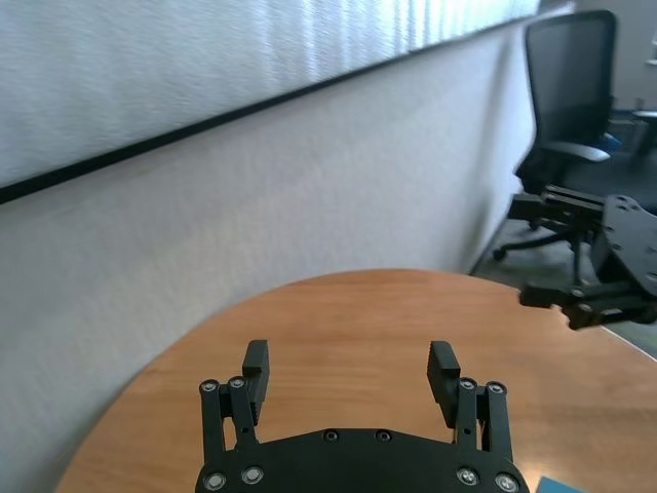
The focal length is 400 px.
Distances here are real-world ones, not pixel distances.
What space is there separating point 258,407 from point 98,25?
0.343 meters

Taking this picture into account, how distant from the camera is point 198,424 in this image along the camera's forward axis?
397mm

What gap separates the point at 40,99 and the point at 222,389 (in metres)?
0.292

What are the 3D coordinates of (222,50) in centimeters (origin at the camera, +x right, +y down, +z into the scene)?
(-10.9, -21.5, 43.0)

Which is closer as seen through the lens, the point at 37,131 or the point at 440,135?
the point at 37,131

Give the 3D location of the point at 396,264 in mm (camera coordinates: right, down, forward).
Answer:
(190, 36, 1048)

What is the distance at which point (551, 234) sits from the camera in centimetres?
177.6

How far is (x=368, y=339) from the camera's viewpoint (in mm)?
476

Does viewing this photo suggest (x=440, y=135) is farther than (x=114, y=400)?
Yes

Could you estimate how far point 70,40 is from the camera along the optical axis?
12.32 inches

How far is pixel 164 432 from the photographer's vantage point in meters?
0.393

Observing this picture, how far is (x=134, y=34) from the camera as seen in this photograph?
353mm

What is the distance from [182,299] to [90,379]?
0.128m

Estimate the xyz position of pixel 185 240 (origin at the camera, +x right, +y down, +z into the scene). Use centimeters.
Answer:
(-16.5, -1.2, 47.9)

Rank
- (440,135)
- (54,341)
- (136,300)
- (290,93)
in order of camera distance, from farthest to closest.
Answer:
(440,135)
(290,93)
(136,300)
(54,341)

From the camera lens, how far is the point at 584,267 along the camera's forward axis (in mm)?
1737

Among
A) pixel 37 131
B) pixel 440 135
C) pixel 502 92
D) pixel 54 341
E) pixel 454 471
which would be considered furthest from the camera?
pixel 502 92

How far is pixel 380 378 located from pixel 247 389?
30.4 centimetres

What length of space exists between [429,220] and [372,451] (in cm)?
113.1

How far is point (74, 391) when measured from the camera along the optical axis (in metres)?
0.408

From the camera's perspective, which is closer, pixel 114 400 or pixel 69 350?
pixel 69 350

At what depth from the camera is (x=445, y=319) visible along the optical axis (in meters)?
0.491

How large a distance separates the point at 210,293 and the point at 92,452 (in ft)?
0.709
